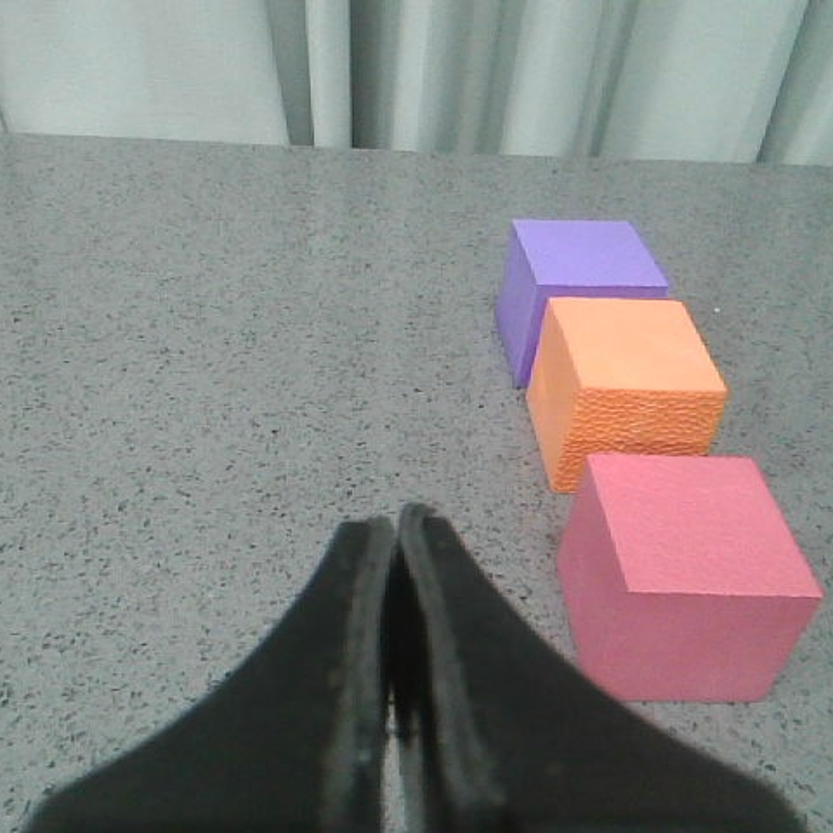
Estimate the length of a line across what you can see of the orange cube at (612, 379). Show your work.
Real size ≈ 8.2 cm
Endpoints: (528, 404), (707, 353)
Size in pixels = √((707 − 528)² + (404 − 353)²) = 186 px
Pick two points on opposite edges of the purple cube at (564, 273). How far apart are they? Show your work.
Real size ≈ 8.1 cm
Endpoints: (496, 317), (634, 230)
Size in pixels = √((634 − 496)² + (317 − 230)²) = 163 px
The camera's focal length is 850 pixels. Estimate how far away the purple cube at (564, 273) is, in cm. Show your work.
Depth = focal length × real size / size in pixels = 850 × 8.1 / 163 = 42.2 cm
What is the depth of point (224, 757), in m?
0.063
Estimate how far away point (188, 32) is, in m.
0.570
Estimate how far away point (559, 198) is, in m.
0.578
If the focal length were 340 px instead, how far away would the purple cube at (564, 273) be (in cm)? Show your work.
Depth = focal length × real size / size in pixels = 340 × 8.1 / 163 = 16.9 cm
